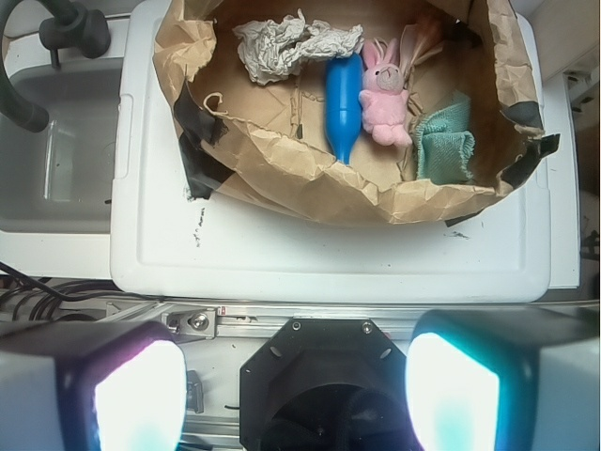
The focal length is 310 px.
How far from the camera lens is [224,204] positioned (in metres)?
0.290

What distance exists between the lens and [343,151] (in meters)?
0.273
